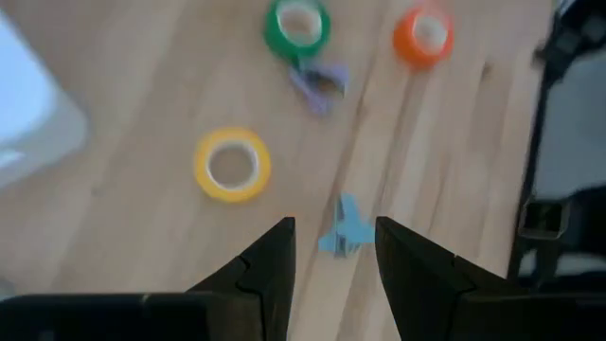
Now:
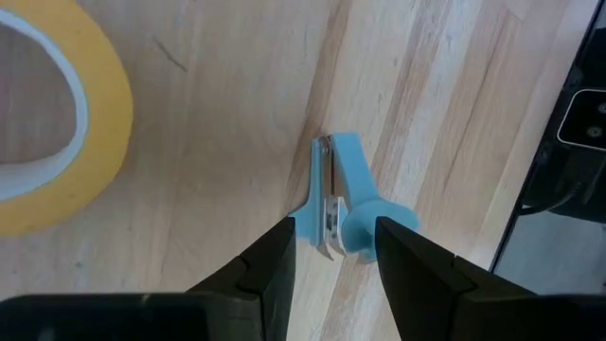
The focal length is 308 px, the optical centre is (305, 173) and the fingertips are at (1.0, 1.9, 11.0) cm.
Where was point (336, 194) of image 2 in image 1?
[341, 220]
